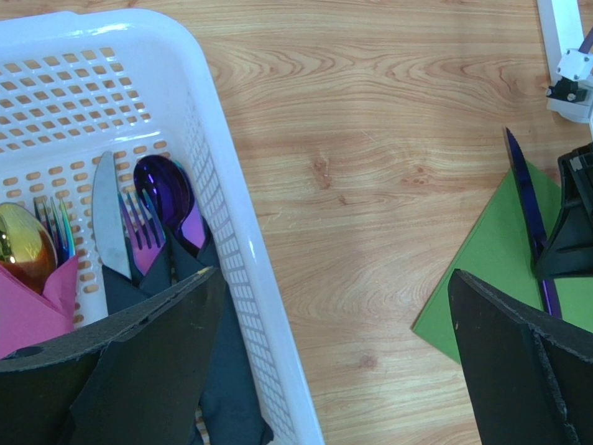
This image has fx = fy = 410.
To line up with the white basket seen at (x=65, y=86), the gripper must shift left.
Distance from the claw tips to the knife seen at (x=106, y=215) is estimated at two hundred forty-one millimetres.
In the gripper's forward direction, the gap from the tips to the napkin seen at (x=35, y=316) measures forty-nine millimetres.
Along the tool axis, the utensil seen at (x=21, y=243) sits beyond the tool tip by eighty-seven millimetres.
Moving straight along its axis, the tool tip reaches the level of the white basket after one hundred fifty-two millimetres.
